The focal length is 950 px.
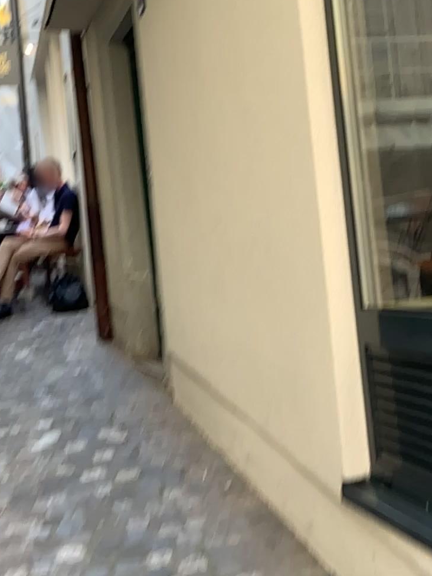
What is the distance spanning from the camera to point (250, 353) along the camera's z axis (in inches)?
135

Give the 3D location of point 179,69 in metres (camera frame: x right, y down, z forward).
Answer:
(-0.16, -0.94, 4.01)

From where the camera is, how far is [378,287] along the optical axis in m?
2.64

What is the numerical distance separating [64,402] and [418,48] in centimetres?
302

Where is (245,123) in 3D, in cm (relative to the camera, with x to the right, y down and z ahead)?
(10, -56, 316)

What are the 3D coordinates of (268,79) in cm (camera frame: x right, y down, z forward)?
(16, -65, 288)

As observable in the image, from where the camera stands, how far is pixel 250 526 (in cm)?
327

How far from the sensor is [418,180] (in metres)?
2.73

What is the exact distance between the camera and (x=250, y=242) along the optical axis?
129 inches

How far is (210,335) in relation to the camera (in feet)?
13.0

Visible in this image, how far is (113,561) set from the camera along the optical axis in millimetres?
3104

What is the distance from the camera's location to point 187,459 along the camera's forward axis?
4.06 m

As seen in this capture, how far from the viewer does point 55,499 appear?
12.2 ft
